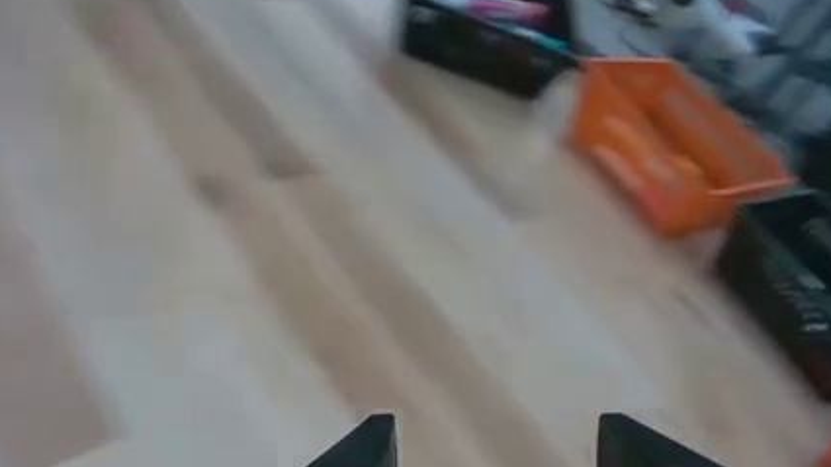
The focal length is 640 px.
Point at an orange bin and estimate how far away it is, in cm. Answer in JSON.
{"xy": [636, 127], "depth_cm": 46.1}
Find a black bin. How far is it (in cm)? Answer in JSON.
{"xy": [814, 299], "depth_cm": 41.0}
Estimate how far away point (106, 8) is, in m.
0.424
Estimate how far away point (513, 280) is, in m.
0.393
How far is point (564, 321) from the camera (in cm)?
38.6
